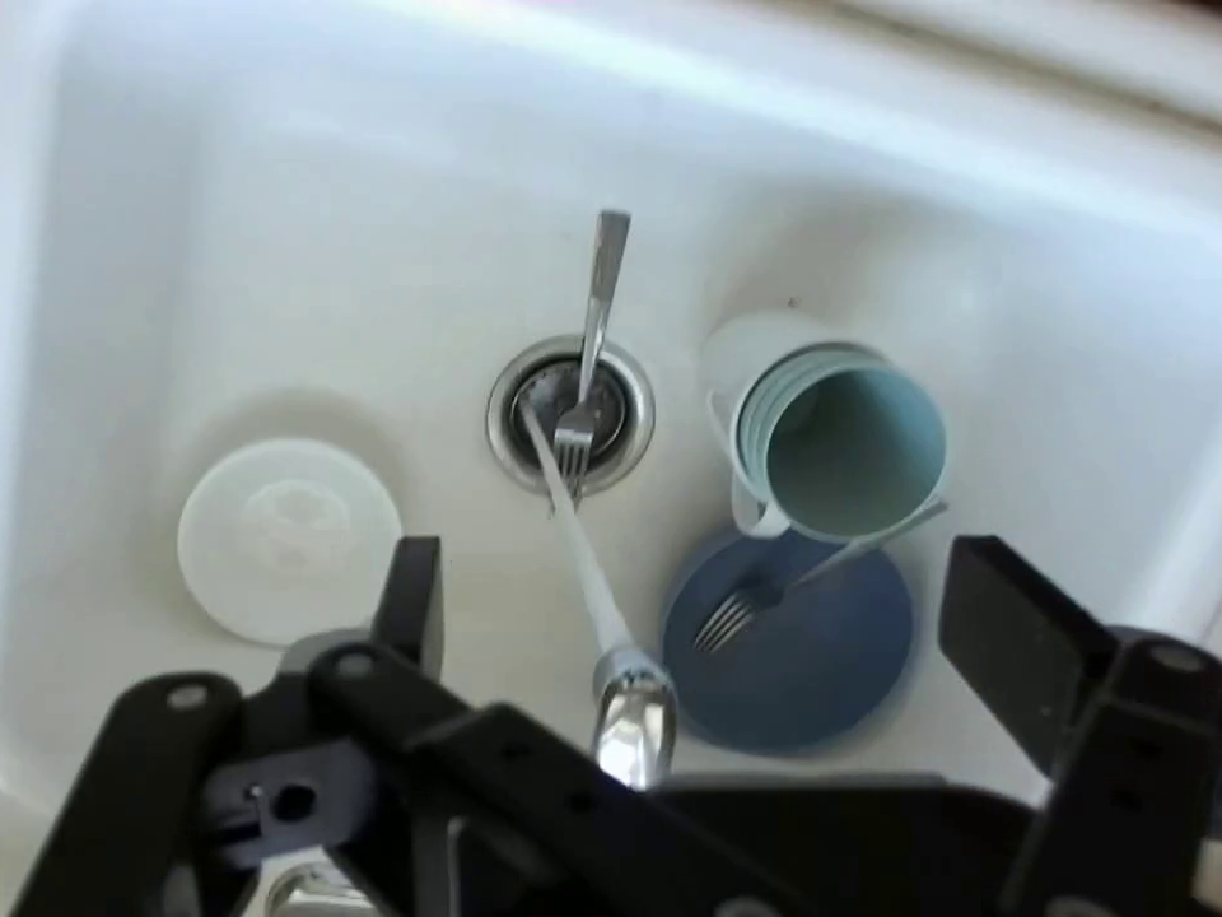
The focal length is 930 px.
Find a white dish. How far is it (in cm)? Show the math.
Location: (292, 541)
Endpoints: (250, 639), (320, 442)
Apparent span = √((320 − 250)² + (639 − 442)²) = 209 px
Real span ≈ 14.4 cm
Distance from the camera = focal length × real span / apparent span = 930 × 14.4 / 209 = 64.1 cm
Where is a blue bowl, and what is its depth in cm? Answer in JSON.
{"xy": [793, 676], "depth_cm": 66.5}
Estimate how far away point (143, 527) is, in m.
0.582
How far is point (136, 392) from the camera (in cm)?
54.3
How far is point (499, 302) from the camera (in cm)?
57.5
